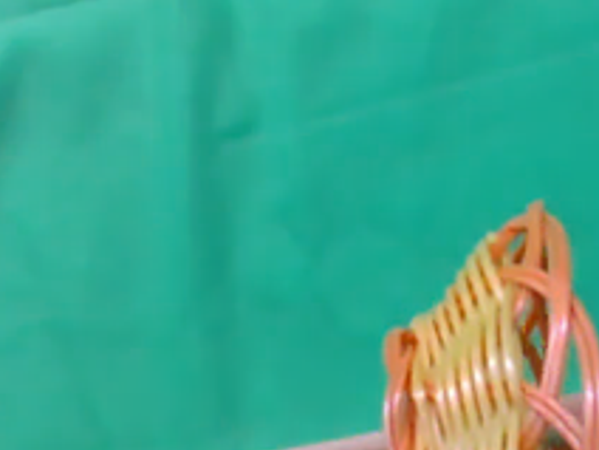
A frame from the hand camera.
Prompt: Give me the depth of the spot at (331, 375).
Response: 16.7 inches

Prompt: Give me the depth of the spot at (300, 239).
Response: 17.1 inches

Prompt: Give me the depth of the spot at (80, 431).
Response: 18.1 inches

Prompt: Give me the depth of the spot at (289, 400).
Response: 16.9 inches

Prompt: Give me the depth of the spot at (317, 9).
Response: 17.3 inches

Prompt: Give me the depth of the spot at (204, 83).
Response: 17.9 inches

